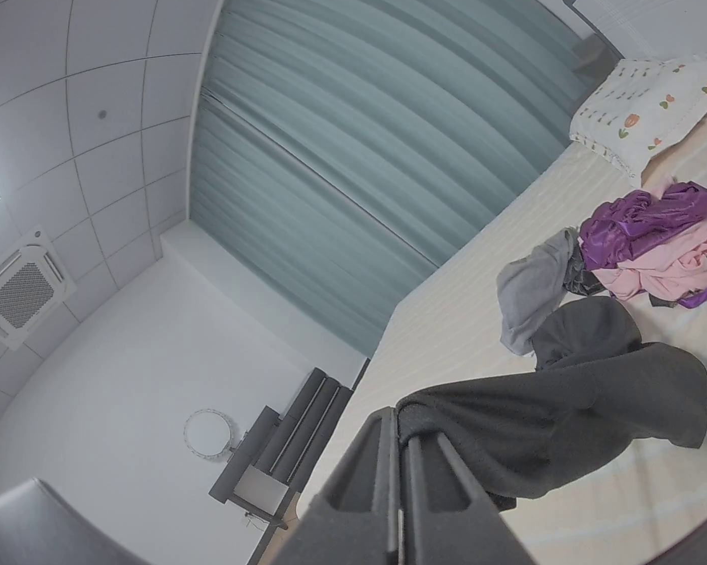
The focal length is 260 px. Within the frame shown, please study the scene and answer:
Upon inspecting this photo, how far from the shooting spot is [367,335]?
2.856m

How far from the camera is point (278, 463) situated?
2.146 m

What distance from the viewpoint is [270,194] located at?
7.273 ft

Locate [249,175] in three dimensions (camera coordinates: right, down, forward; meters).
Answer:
(-0.952, -0.940, 2.196)

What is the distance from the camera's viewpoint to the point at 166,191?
2431 millimetres

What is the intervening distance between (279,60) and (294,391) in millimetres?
3112

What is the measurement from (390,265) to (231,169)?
172.7 centimetres

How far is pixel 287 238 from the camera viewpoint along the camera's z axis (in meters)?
2.471

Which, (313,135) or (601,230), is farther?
(313,135)

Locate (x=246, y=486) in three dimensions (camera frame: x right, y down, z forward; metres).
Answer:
(-1.084, 1.934, 2.081)

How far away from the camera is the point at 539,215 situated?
776 millimetres

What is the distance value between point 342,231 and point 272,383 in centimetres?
191.3

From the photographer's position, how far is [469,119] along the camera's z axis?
1.222 m

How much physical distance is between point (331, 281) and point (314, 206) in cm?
78.0

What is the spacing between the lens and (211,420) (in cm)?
241.6

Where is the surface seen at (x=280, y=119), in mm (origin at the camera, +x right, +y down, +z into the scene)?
(-576, -1196, 1735)

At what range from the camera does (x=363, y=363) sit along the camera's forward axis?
10.015 feet

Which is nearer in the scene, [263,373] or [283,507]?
[283,507]

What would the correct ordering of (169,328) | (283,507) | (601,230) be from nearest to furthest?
(601,230), (283,507), (169,328)

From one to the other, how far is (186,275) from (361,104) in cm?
279.1

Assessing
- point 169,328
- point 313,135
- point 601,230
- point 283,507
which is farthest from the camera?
point 169,328

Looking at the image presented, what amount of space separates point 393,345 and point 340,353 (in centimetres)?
176.8

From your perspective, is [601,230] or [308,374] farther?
[308,374]
